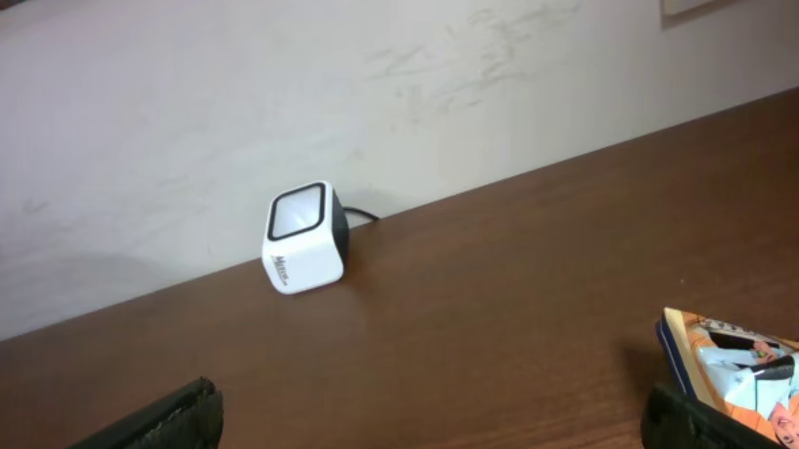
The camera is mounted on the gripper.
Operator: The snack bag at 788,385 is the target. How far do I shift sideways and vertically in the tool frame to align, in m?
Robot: Move the gripper 0.161 meters right and 0.069 meters down.
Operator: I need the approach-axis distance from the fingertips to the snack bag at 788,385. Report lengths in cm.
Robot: 8.2 centimeters from the fingertips.
